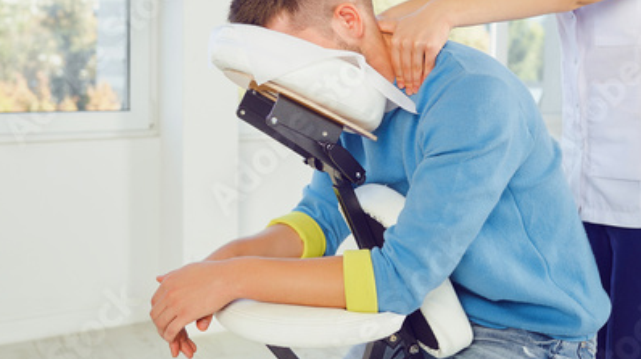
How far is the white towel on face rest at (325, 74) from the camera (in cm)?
87.3
